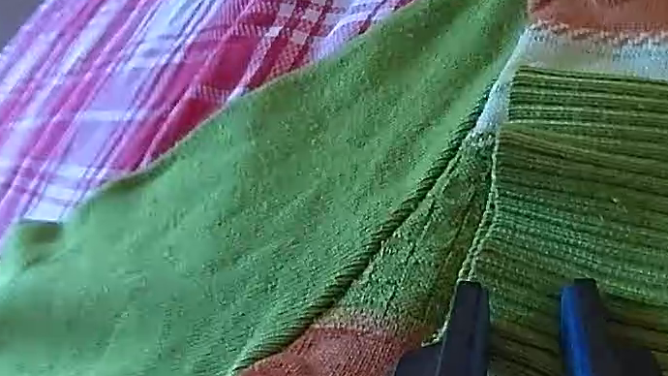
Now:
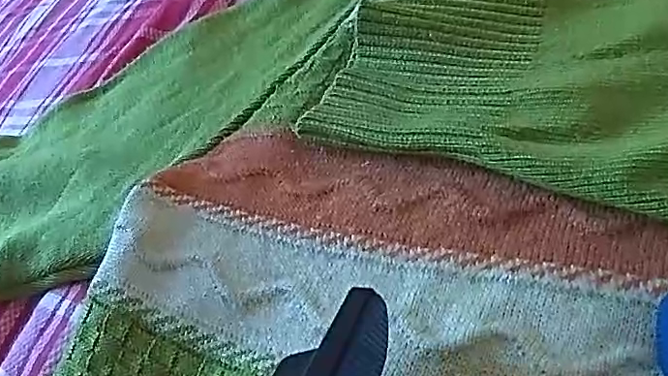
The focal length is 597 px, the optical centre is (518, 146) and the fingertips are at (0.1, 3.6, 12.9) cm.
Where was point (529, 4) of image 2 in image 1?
out of view
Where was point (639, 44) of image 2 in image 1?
out of view
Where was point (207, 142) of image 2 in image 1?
[293, 324]
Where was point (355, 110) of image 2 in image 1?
[516, 319]
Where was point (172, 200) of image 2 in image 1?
out of view
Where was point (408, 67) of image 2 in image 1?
[582, 244]
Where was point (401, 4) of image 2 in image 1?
[562, 137]
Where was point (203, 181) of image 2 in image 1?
out of view
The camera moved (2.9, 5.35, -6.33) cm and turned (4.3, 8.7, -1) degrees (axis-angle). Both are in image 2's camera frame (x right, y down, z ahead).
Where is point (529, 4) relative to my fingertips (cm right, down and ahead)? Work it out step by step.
Match in image 1: out of view, so can't triangulate
Estimated depth ~ 19.8 cm
Right of the camera = (x - centre x) * depth / focal length = (529 - 518) * 19.8 / 597 = 0.4 cm
Down from the camera = (y - centre y) * depth / focal length = (4 - 146) * 19.8 / 597 = -4.7 cm
From the fingertips = (right, down, depth) - fingertips = (0.4, -4.7, 19.8) - (0.1, 3.6, 12.9) = (0.3, -8.3, 6.9) cm
If I closed now, would that point be between the fingertips? no
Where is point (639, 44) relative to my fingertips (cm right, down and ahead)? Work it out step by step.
Match in image 1: out of view, so can't triangulate
Estimated depth ~ 17.4 cm
Right of the camera = (x - centre x) * depth / focal length = (639 - 518) * 17.4 / 597 = 3.5 cm
Down from the camera = (y - centre y) * depth / focal length = (44 - 146) * 17.4 / 597 = -3.0 cm
From the fingertips = (right, down, depth) - fingertips = (3.5, -3.0, 17.4) - (0.1, 3.6, 12.9) = (3.4, -6.6, 4.5) cm
If I closed now, would that point be between the fingertips? no
